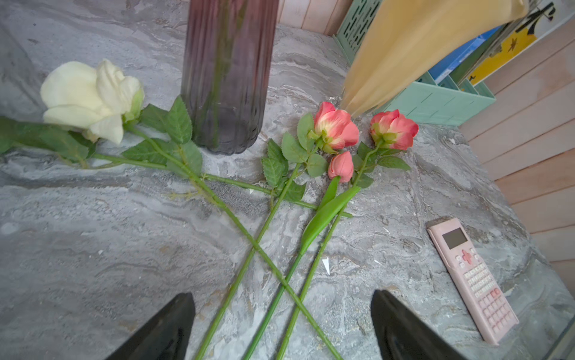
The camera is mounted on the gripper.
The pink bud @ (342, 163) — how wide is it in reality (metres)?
My estimate is 0.037 metres.
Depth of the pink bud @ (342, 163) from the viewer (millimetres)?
It's roughly 289 millimetres from the lens.
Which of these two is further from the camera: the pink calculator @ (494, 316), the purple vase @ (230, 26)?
That's the pink calculator.
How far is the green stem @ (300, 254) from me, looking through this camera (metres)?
Around 0.239 metres.
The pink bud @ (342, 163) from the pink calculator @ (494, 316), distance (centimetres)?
Around 30.7 centimetres, point to point.
